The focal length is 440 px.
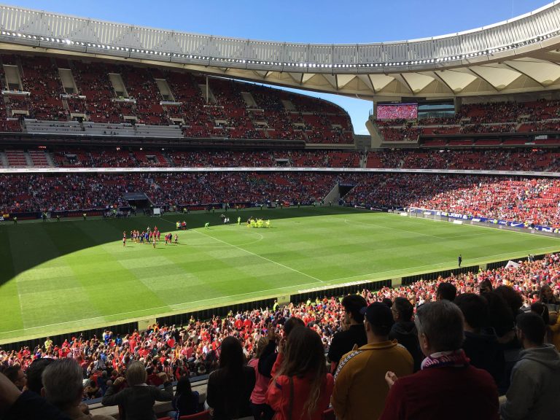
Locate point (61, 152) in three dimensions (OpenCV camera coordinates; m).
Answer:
(-29.27, -7.77, 58.81)

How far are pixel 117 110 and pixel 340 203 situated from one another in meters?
36.7

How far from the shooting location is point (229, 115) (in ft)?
245

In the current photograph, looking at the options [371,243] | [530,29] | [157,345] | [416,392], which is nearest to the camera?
[416,392]

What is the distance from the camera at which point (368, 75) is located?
73.1 meters

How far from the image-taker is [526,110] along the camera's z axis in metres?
68.4

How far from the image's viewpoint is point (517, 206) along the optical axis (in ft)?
173

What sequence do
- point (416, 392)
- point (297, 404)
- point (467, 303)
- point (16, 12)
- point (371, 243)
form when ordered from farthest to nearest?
point (16, 12), point (371, 243), point (467, 303), point (297, 404), point (416, 392)

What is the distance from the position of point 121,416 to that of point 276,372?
226 centimetres

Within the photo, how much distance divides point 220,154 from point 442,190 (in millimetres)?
34473

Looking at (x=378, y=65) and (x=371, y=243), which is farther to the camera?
(x=378, y=65)

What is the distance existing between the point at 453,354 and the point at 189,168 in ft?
208

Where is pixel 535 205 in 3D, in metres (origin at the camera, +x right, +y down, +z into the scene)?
(29.96, -0.56, 51.44)

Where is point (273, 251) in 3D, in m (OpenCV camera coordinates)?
(-0.50, 3.37, 35.25)

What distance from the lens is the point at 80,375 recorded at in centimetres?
330

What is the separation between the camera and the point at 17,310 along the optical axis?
21.5 metres

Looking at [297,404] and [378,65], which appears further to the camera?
[378,65]

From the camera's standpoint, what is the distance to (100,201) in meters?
54.2

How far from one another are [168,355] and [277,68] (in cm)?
6086

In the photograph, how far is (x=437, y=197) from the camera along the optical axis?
61406 millimetres

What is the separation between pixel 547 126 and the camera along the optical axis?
2493 inches

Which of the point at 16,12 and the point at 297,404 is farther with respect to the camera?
the point at 16,12

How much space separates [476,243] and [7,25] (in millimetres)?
62045
